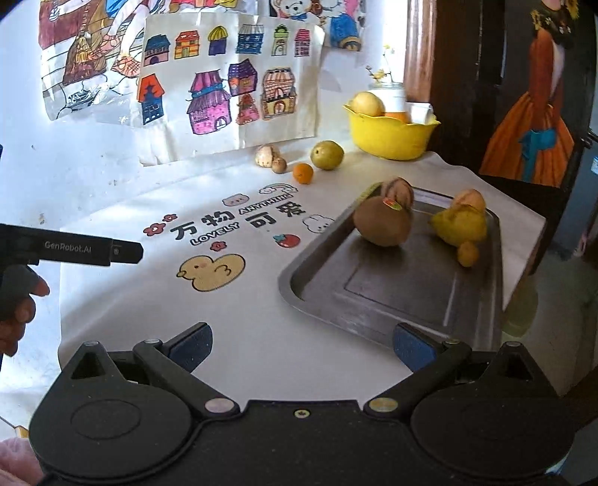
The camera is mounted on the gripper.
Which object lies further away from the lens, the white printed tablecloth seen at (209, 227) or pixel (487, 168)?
pixel (487, 168)
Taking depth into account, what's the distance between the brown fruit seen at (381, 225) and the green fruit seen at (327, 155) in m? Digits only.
0.222
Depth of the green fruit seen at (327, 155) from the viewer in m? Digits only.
0.452
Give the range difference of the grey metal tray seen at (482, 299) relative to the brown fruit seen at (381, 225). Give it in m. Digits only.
-0.051
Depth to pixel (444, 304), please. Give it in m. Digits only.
0.237
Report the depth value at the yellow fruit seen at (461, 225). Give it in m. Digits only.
0.276
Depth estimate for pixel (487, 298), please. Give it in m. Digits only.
0.227
